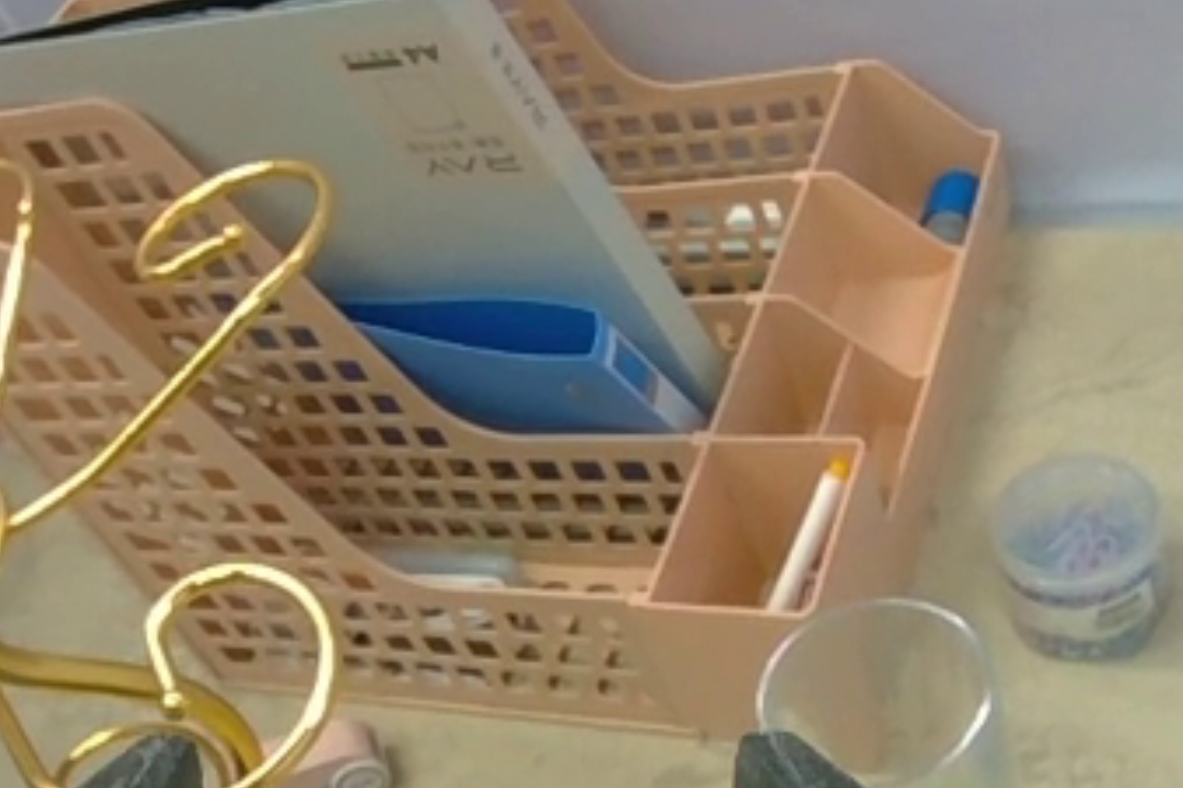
How wide is the small jar near (1079,520) where the fingers would close on it? (in centimetres) Return JSON. Answer: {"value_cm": 5.5}
Work out how far the peach perforated organizer is from the camera's viewpoint. (in centimetres) Return JSON. Answer: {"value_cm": 68.6}
The small jar near (1079,520) is how far from the camera? (in centimetres) Return JSON. Answer: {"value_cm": 56.2}
